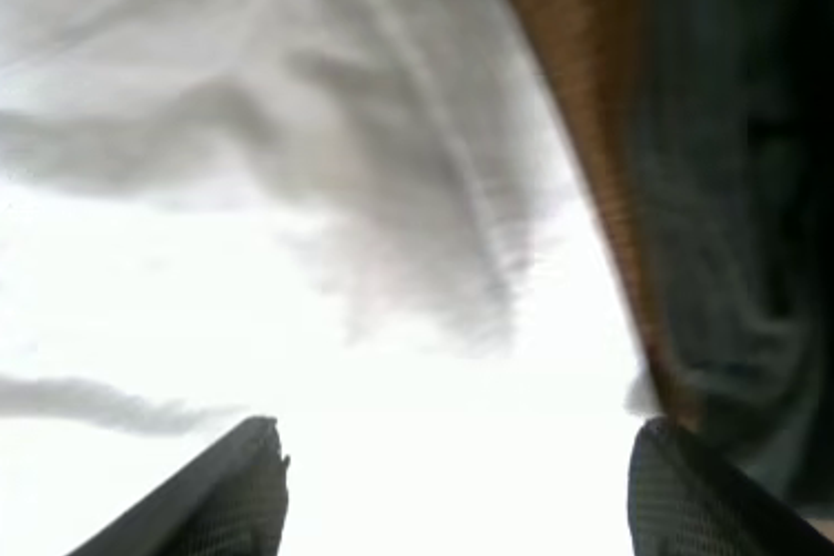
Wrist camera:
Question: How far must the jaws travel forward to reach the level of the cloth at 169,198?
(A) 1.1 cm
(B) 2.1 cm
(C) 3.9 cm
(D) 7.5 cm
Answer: D

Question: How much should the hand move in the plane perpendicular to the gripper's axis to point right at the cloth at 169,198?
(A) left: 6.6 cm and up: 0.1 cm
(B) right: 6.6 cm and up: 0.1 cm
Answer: A

